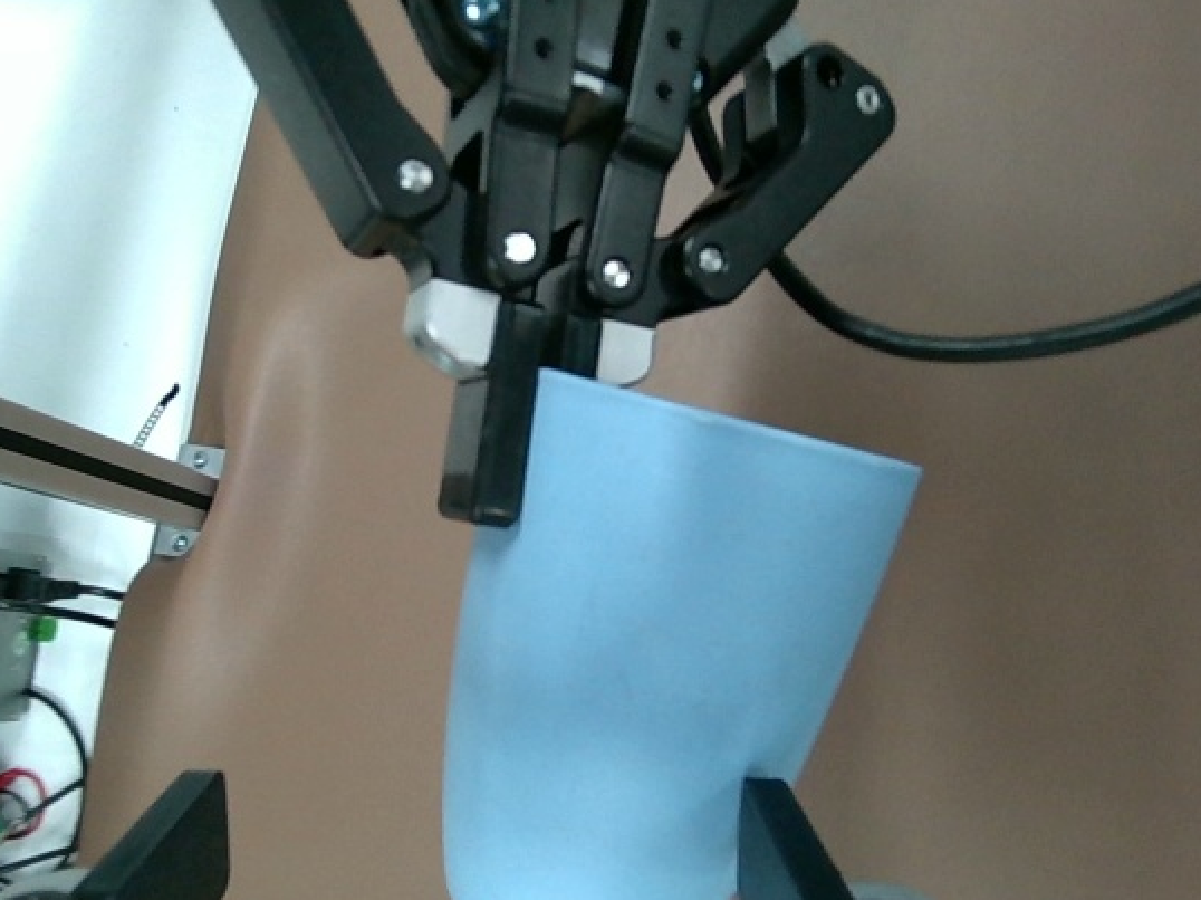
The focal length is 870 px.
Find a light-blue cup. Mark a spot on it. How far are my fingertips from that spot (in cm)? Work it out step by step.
Where the fingertips would meet: pixel (483, 828), depth: about 16.4 cm
Light-blue cup: pixel (661, 624), depth: about 14.0 cm
Ahead = object depth - fingertip depth = 14.0 - 16.4 = -2.4 cm
Right of the fingertips: about 3.0 cm
Down from the fingertips: about -4.2 cm
Distance = sqrt(ahead^2 + right^2 + down^2) = sqrt((-2.4)^2 + 3.0^2 + (-4.2)^2) = 5.7 cm
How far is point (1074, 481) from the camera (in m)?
0.458
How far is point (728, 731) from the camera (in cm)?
14.6
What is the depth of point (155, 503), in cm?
54.0
